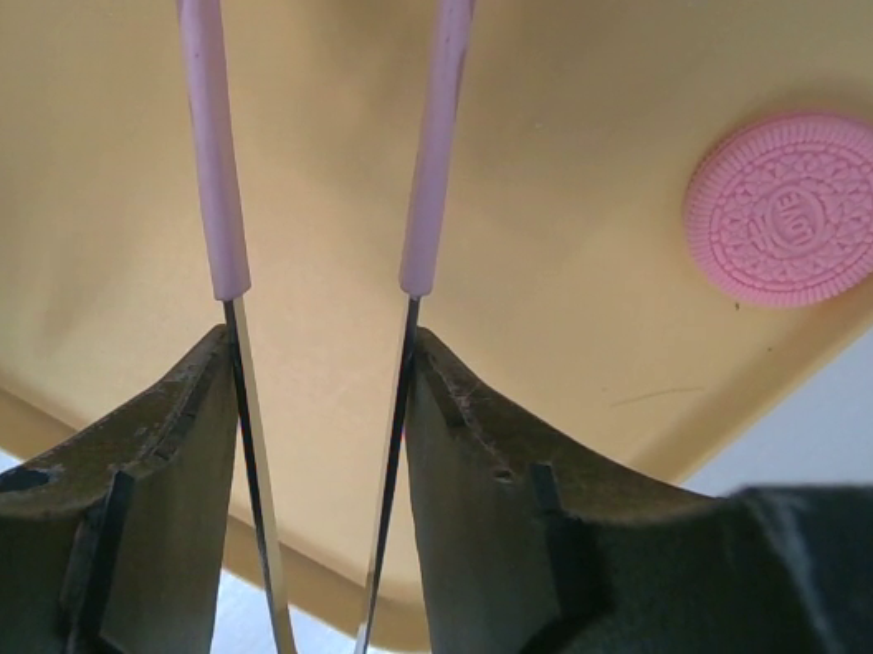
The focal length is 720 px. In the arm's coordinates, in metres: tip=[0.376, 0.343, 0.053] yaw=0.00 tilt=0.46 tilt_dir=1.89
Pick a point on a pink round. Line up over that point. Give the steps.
Pink round: pixel (799, 187)
Spot straight below the gripper: (346, 257)
Offset right in the picture ≈ 0.100 m
Offset up in the picture ≈ 0.028 m
Picture right, in the arm's axes = (cos(yaw), sin(yaw)) = (cos(0.00), sin(0.00)) = (1.000, 0.000)
Picture up, in the arm's axes = (-sin(yaw), cos(yaw)) = (0.000, 1.000)
Move = offset right × picture right + offset up × picture up = 0.100 × (1.000, 0.000) + 0.028 × (0.000, 1.000) = (0.100, 0.028) m
Goal = tip + move = (0.376, 0.343) + (0.100, 0.028) = (0.476, 0.371) m
Length of the move = √(0.100² + 0.028²) = 0.104 m
Lined up before moving (within 0.02 m)? 0.104 ≥ 0.02, so no
